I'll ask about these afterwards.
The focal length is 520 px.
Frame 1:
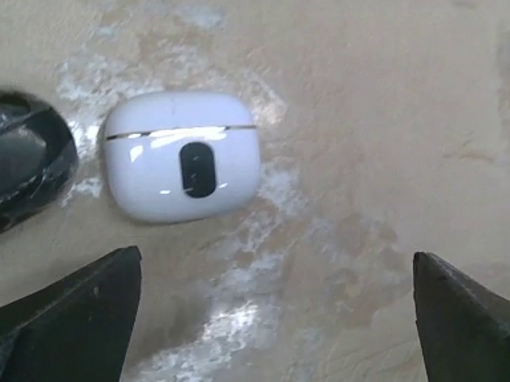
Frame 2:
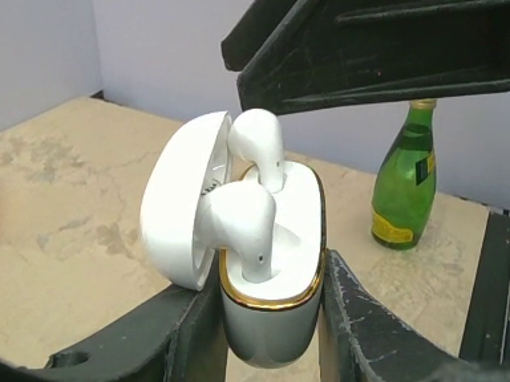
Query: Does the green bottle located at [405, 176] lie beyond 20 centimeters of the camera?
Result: yes
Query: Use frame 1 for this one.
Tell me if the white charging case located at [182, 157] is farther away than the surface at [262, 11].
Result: no
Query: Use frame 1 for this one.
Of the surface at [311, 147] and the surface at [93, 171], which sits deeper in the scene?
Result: the surface at [311, 147]
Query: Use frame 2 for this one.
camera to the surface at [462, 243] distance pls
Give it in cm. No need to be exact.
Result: 61 centimeters
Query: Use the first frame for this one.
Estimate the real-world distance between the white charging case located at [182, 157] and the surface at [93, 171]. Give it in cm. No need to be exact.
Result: 3 centimeters
